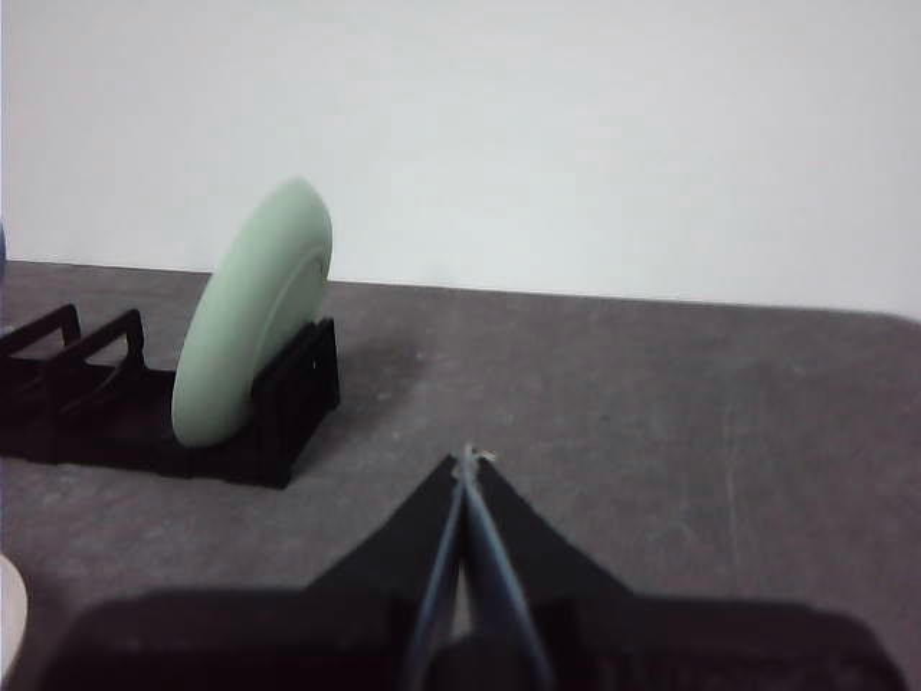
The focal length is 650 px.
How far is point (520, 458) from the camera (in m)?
0.48
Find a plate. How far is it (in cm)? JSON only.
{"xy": [266, 288], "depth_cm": 38.1}
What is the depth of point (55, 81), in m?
0.74
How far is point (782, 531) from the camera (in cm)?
40.9
